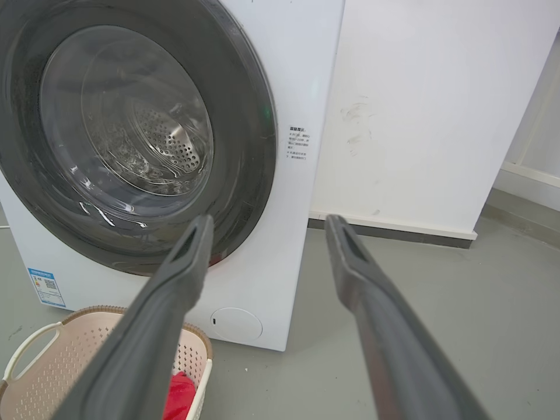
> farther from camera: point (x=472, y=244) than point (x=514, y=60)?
yes
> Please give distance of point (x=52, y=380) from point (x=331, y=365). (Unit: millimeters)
556 mm
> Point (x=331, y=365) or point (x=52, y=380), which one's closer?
point (x=52, y=380)
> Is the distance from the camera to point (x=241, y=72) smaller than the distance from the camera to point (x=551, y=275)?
yes
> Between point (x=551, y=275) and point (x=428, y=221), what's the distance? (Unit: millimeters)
468 mm
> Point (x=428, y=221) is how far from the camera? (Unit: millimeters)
1101 mm
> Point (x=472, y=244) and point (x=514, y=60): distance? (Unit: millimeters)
669 mm
